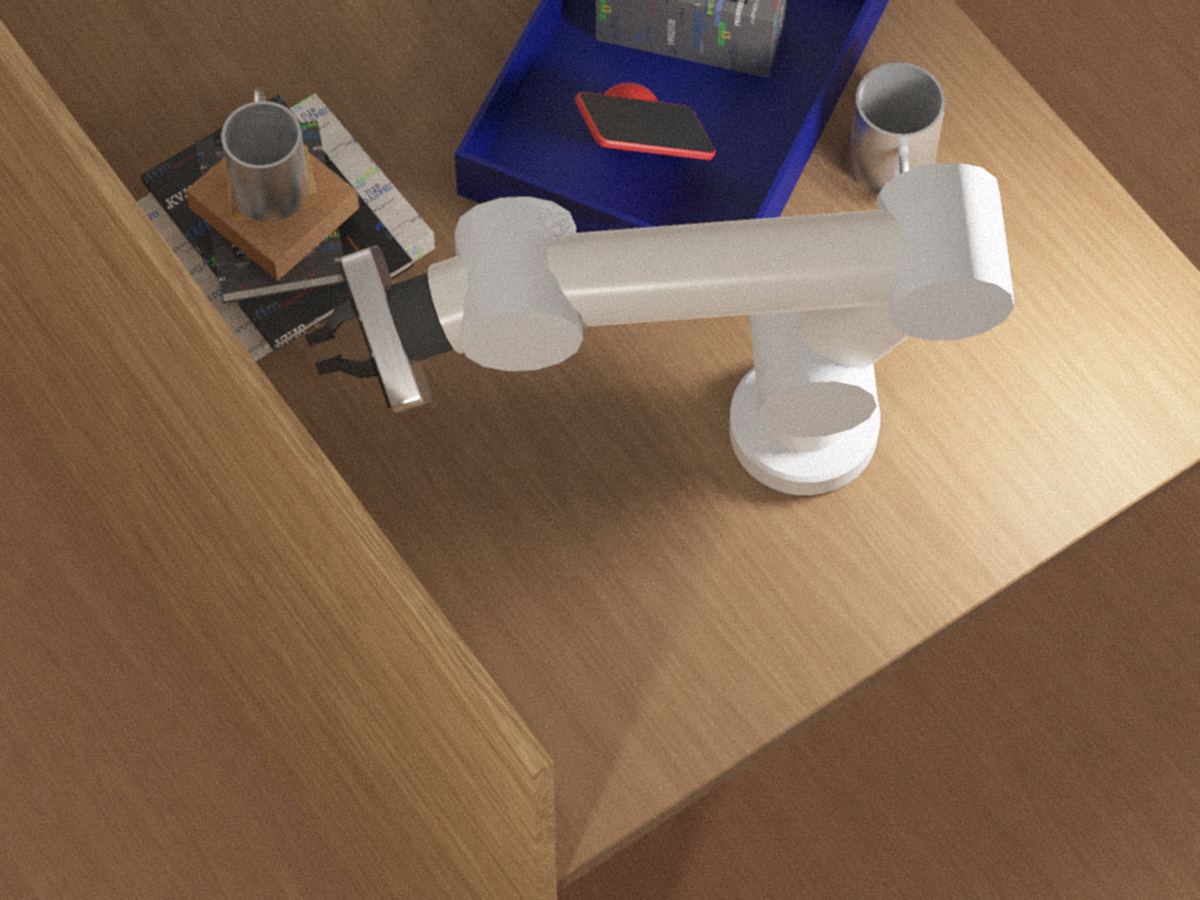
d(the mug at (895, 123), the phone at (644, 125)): 1 foot.
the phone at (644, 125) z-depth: 11 feet.
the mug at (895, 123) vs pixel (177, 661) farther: Pixel (177, 661).
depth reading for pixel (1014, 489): 11 feet.
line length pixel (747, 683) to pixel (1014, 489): 1 foot.
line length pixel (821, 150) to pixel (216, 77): 2 feet.
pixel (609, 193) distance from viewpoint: 11 feet.
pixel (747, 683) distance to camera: 10 feet.
